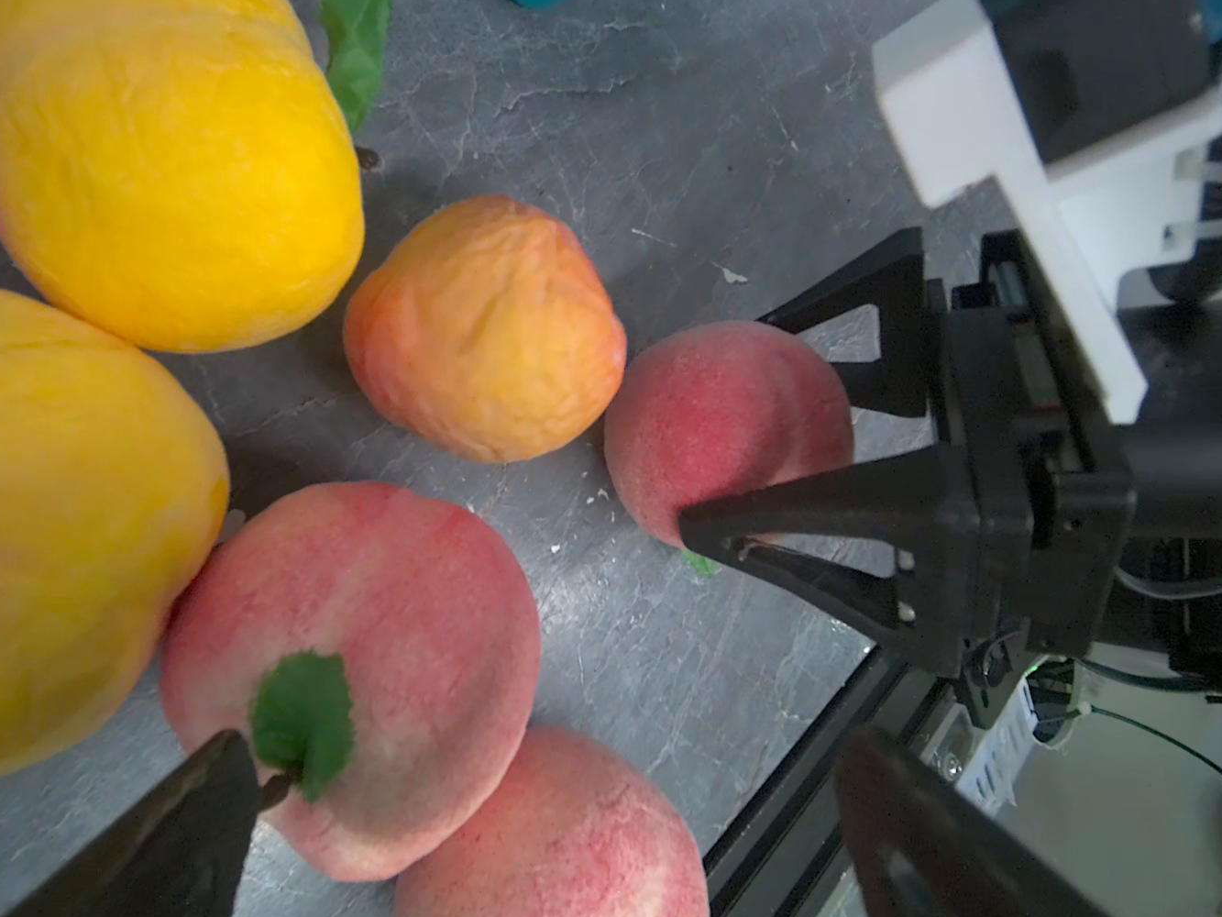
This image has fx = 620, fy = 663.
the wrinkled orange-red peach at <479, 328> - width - 6.3 cm.
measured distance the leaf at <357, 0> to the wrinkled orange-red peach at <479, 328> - 7.5 cm.
